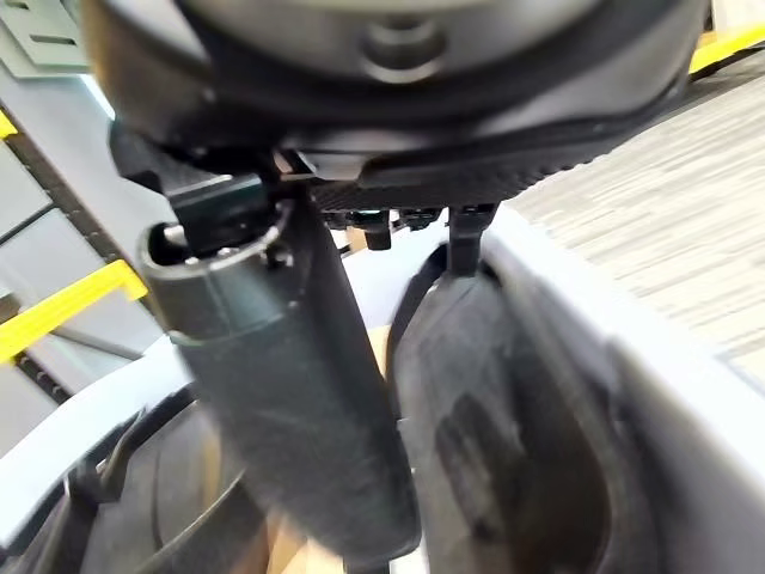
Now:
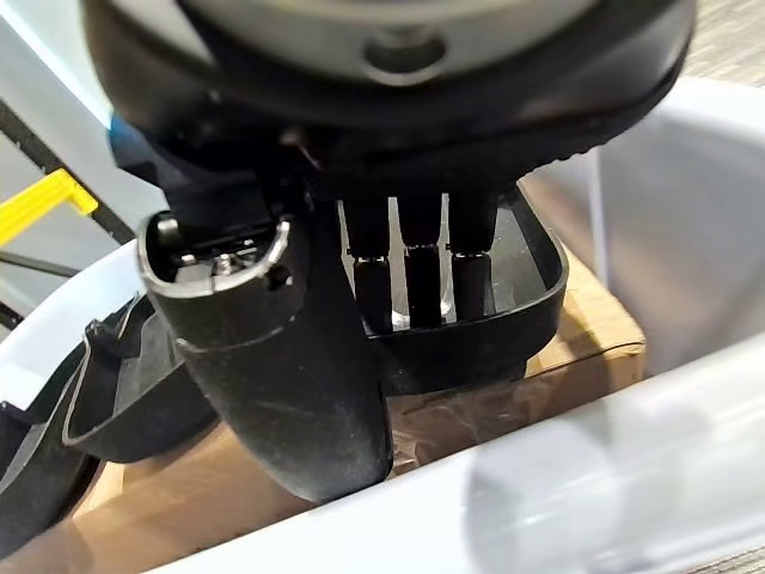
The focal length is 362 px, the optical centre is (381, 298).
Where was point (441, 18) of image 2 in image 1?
moved
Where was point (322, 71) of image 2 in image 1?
on the gripper
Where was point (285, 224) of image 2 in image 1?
moved
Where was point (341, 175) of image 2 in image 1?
on the gripper
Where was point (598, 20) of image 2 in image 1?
on the gripper
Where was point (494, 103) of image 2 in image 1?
on the gripper
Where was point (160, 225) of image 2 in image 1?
on the gripper
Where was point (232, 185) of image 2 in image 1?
on the gripper
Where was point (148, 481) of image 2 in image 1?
out of view
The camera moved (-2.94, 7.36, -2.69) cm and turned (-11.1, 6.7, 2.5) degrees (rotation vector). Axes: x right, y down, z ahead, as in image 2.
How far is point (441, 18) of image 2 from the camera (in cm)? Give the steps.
In image 1: it moved, so can't triangulate
Depth ≈ 4.3 cm
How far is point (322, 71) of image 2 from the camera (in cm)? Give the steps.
In image 1: it moves with the camera, so can't triangulate
Depth ≈ 4.6 cm
